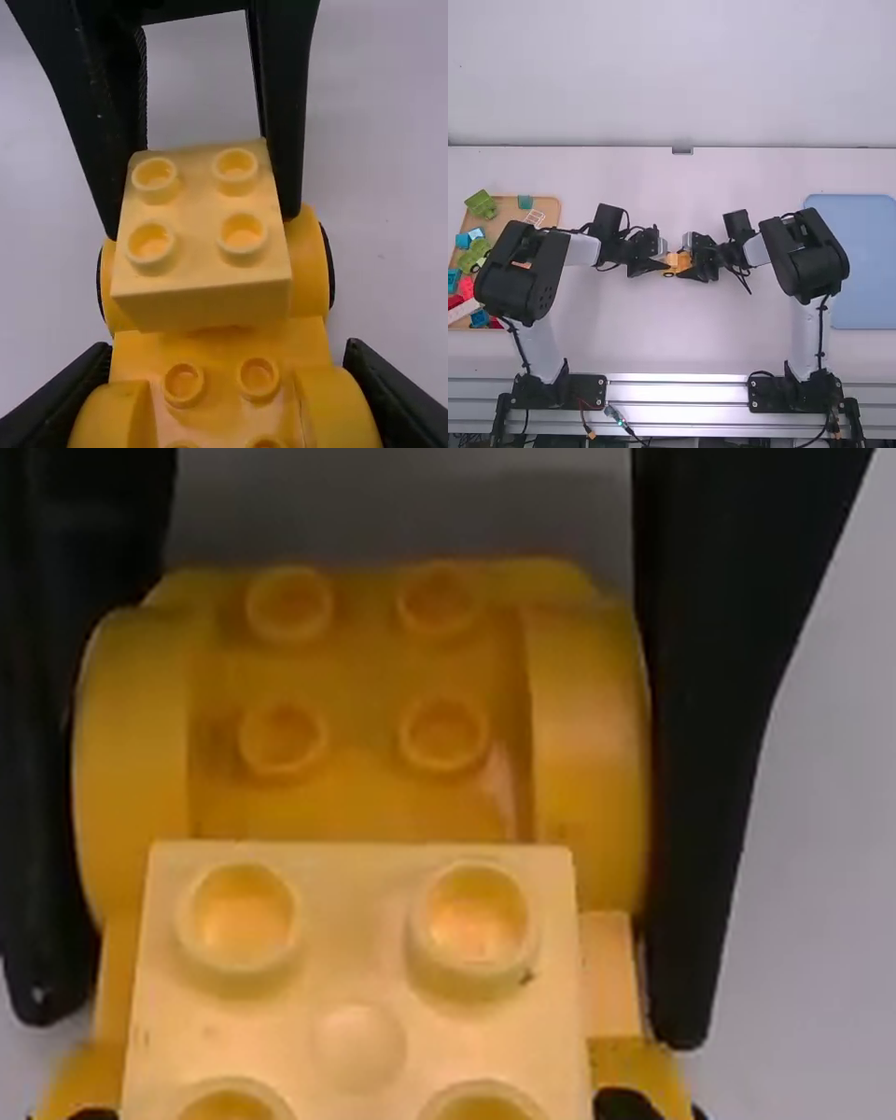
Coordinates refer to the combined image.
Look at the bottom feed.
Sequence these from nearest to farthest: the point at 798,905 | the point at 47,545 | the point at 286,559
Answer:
the point at 47,545
the point at 798,905
the point at 286,559

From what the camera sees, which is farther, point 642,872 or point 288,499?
point 288,499

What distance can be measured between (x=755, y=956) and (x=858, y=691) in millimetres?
39

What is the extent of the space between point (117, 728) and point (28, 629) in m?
0.01

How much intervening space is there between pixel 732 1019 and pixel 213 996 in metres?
0.07

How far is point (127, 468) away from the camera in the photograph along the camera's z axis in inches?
5.57

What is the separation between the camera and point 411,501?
178 millimetres

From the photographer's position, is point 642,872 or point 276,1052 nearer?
point 276,1052

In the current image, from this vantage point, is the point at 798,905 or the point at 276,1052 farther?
the point at 798,905

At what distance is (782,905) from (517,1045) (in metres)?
0.07

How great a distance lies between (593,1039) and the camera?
0.12 meters

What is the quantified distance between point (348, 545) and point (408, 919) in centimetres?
9.3

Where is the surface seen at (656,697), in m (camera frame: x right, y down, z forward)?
(0.019, -0.008, 0.119)

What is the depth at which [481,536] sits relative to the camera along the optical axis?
176mm

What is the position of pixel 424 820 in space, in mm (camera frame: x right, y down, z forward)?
(-2, 3, 125)

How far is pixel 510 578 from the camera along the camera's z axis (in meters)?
0.14

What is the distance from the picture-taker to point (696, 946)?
0.411 ft

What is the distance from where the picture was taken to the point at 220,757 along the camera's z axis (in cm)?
12.7

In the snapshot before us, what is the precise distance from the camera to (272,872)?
95mm

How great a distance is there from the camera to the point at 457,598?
0.435 feet

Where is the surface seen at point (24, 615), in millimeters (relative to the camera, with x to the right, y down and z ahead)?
(-40, -16, 117)

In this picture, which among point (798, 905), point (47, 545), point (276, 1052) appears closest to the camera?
point (276, 1052)

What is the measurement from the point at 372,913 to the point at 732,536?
0.04 m
